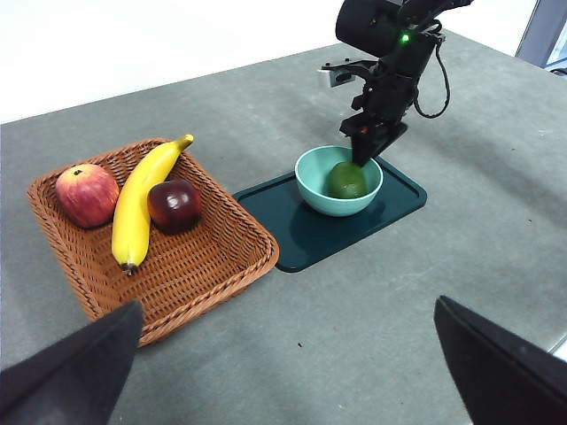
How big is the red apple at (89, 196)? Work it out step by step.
True size ≈ 7.7 cm
Edges: (75, 166), (103, 223)
Apparent size = √((103 − 75)² + (223 − 166)²) = 64 px
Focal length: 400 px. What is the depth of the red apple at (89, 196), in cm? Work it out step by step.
Distance = focal length × true size / apparent size = 400 × 7.7 / 64 = 48.1 cm
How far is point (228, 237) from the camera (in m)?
0.492
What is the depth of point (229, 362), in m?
0.408
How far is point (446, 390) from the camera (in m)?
0.397
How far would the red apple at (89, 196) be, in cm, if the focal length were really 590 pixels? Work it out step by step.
Distance = focal length × true size / apparent size = 590 × 7.7 / 64 = 71.0 cm
